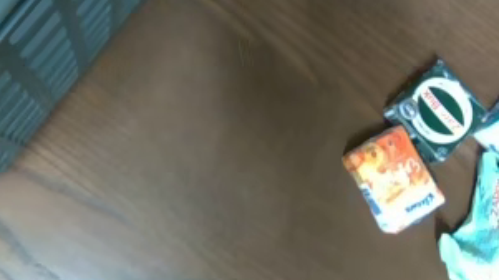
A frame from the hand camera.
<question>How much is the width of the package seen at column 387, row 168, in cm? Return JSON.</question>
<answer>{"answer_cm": 5.3}</answer>
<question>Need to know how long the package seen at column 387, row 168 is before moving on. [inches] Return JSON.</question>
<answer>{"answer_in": 3.0}</answer>
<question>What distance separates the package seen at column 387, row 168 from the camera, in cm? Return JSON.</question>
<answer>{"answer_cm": 43.0}</answer>
